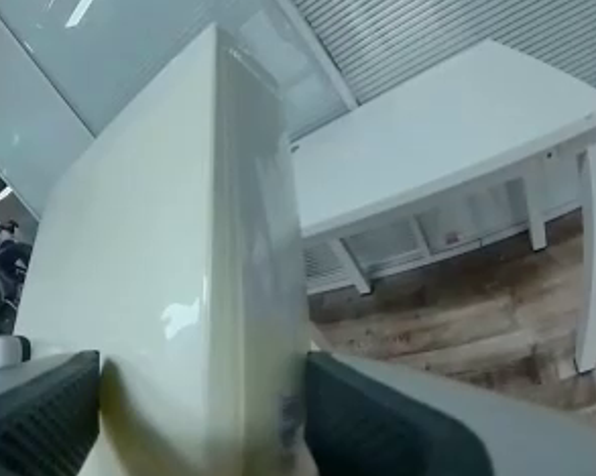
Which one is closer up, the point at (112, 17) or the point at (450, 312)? point at (112, 17)
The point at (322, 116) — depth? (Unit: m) 1.015
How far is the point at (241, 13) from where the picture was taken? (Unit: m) 0.809
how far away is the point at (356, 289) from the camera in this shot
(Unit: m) 1.501
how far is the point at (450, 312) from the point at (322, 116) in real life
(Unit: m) 0.844
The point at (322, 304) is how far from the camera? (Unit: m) 1.550
